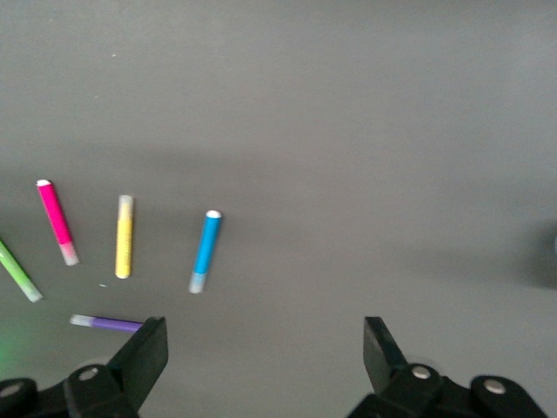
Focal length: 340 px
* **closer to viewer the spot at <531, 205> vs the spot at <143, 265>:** The spot at <531, 205>.
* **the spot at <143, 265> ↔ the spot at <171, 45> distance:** 30.9 cm.
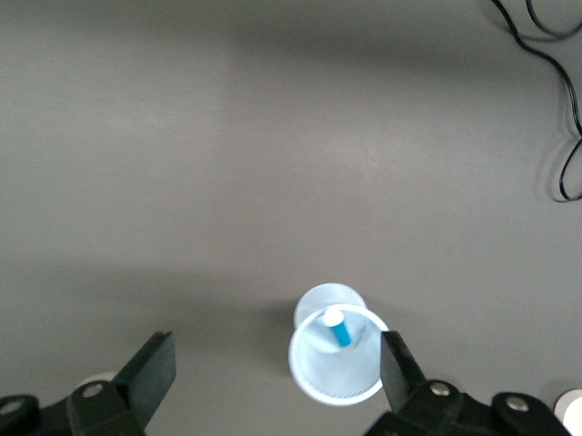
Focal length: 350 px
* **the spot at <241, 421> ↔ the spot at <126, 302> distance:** 19.4 cm.
